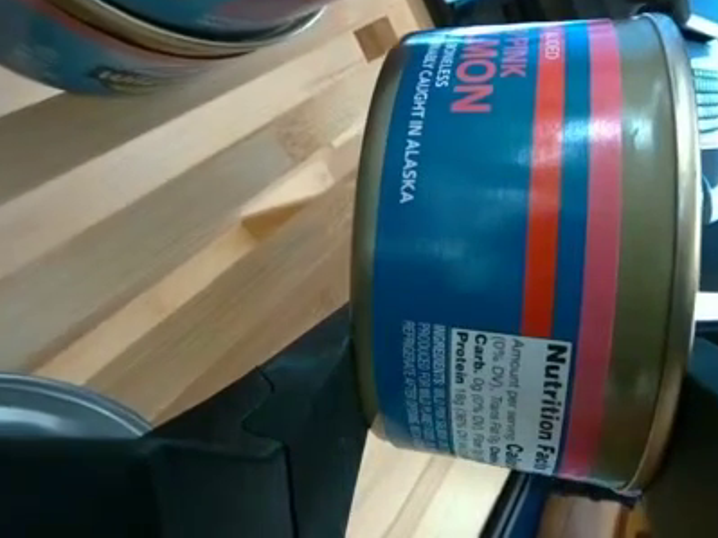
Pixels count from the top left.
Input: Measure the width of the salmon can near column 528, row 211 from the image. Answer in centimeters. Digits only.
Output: 4.2
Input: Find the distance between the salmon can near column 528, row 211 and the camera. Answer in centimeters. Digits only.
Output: 7.0
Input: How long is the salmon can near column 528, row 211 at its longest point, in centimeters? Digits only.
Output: 6.3
